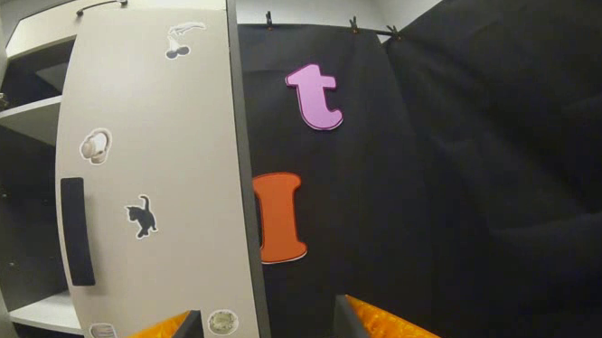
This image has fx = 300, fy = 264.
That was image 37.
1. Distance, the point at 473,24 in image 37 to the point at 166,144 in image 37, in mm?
about 1068 millimeters
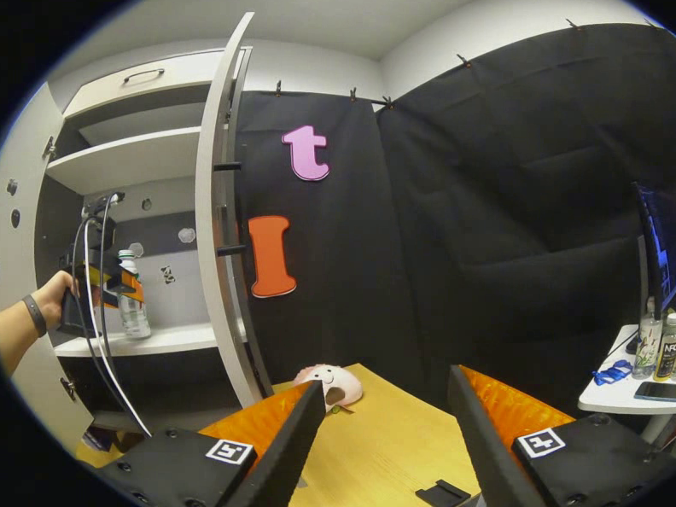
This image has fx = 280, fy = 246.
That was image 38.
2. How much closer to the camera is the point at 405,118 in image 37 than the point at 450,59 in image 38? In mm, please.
175 millimeters
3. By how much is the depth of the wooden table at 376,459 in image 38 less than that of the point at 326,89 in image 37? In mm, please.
611 millimeters
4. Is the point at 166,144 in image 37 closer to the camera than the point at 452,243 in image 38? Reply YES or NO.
YES
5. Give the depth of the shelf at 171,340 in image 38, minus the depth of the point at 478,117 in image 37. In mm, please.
-401 millimeters
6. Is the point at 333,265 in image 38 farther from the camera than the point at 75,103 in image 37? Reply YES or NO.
YES
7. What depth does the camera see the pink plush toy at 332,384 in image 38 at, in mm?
about 806 millimeters
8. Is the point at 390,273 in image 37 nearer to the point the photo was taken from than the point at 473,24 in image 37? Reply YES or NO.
NO
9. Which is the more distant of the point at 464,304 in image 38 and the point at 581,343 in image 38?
the point at 464,304 in image 38
